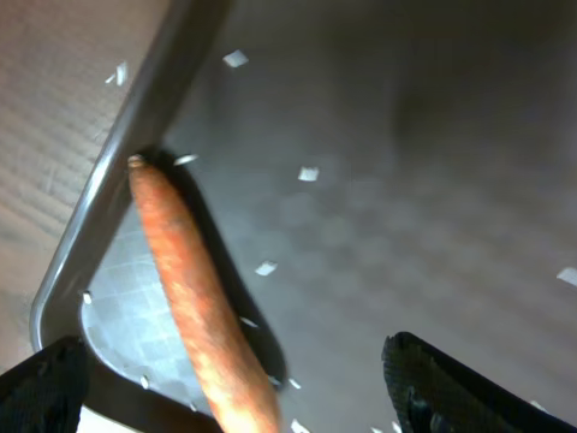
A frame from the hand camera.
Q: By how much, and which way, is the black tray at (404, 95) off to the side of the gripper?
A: 5.9 centimeters to the right or so.
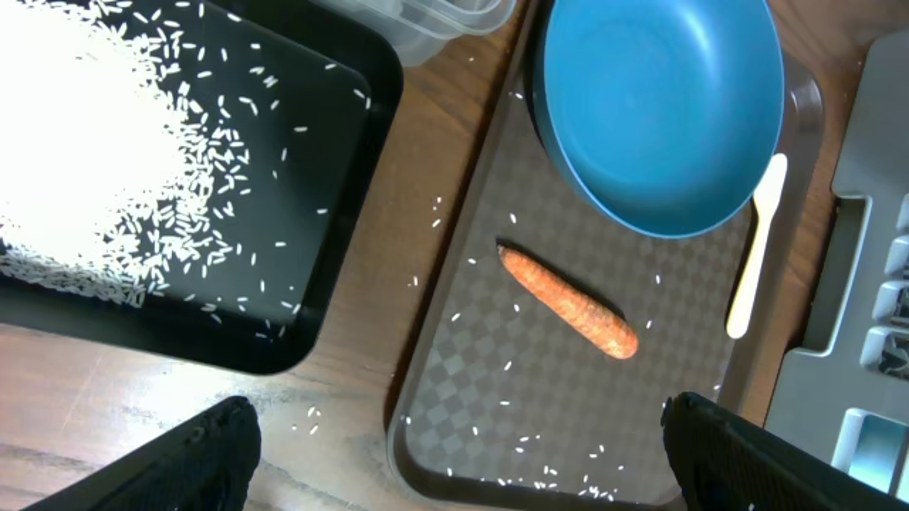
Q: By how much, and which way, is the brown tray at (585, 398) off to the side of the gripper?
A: 9.7 centimeters to the right or so.
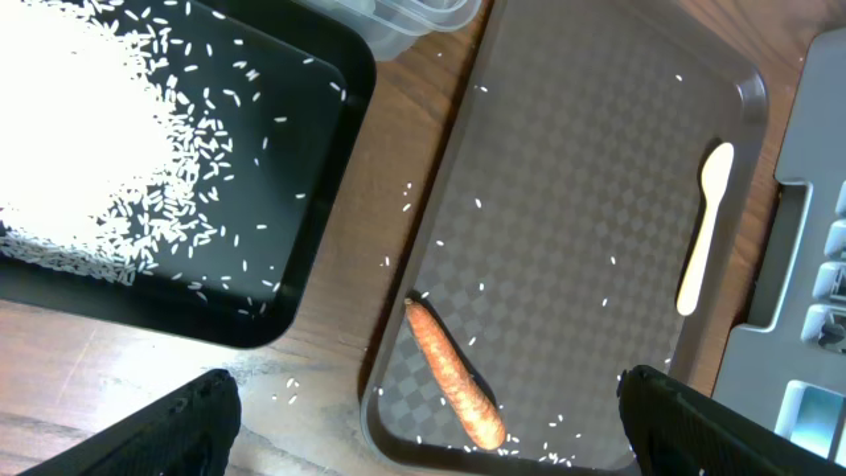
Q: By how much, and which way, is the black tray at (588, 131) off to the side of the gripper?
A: 13.1 centimeters to the right or so.
